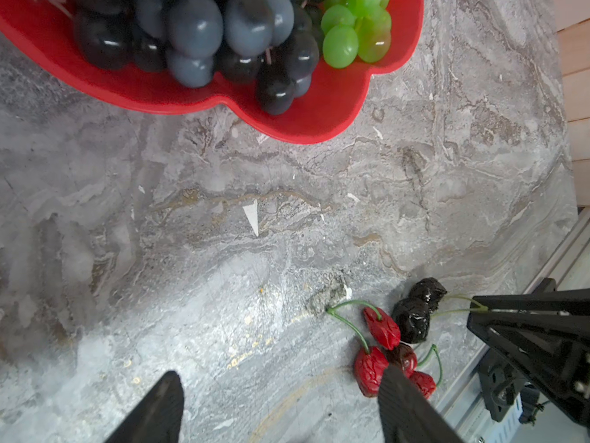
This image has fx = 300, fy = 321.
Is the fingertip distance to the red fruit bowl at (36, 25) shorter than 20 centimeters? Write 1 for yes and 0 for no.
1
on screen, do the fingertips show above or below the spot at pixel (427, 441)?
above
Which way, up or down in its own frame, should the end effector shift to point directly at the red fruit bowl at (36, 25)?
up
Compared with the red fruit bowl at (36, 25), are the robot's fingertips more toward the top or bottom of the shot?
bottom
